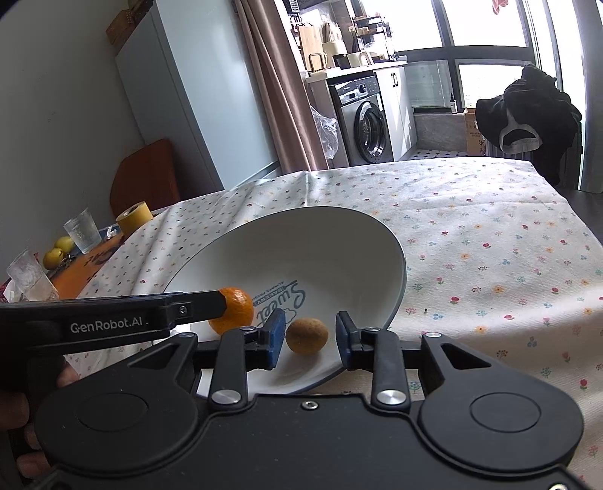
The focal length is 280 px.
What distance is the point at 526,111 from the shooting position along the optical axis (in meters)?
0.676

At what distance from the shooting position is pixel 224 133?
0.971m

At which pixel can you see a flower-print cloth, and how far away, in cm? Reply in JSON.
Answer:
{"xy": [490, 234], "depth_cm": 22.6}

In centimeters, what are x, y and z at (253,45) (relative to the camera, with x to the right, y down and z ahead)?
(-23.6, -85.0, 93.7)

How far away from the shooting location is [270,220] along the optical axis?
288 millimetres

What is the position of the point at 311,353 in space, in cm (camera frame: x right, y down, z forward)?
(0.1, 6.7, 17.1)

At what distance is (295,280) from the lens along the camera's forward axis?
0.246m

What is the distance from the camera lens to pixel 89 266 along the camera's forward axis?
1.554 ft

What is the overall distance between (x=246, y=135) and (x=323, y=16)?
200.0cm

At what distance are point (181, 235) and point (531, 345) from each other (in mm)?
463

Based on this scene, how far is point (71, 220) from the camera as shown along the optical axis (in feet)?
1.729

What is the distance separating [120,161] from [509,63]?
2892 mm

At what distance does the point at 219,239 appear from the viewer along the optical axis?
0.282 m

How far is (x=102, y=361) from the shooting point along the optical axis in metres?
0.220

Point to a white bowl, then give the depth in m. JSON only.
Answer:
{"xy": [332, 241], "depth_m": 0.253}

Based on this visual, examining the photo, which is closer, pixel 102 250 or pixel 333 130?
pixel 102 250

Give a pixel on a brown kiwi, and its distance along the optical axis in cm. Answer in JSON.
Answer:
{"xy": [306, 336], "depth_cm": 16.8}

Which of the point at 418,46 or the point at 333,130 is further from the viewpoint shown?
the point at 418,46

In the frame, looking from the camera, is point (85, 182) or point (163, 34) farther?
point (85, 182)

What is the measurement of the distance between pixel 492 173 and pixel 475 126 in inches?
78.95
